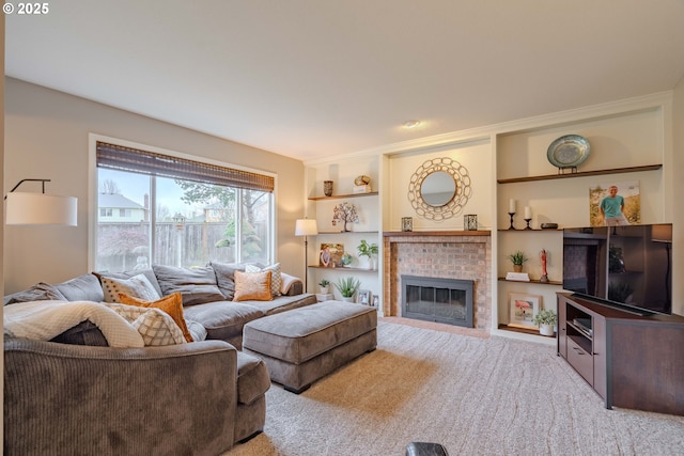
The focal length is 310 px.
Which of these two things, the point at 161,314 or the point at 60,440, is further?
the point at 161,314

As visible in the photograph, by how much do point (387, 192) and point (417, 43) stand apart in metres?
2.70

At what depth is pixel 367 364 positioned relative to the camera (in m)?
2.82

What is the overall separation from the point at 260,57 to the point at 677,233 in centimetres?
373

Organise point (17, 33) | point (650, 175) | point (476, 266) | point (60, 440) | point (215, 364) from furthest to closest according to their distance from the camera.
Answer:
point (476, 266)
point (650, 175)
point (17, 33)
point (215, 364)
point (60, 440)

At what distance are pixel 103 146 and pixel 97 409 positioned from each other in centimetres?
278

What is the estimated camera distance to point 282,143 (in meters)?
4.43

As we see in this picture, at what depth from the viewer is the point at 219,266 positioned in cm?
389

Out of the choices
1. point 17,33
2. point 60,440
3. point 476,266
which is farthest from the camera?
point 476,266

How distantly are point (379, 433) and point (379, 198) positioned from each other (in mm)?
3217

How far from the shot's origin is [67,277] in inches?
112

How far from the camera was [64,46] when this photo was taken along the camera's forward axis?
213 cm

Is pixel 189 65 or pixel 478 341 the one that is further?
pixel 478 341

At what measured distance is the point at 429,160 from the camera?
14.5ft

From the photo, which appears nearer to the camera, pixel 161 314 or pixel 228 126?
pixel 161 314

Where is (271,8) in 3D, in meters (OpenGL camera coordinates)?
(-0.40, 1.25, -1.77)

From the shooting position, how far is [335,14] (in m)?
1.83

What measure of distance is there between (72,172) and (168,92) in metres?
1.17

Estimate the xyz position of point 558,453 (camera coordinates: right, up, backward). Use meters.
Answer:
(1.17, -1.22, -1.70)

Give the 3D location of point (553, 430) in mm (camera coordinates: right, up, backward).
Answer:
(1274, -1226, -1888)

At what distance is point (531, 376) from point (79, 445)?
2966 mm

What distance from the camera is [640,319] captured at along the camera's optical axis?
216 centimetres

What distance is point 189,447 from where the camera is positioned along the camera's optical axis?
1.48m
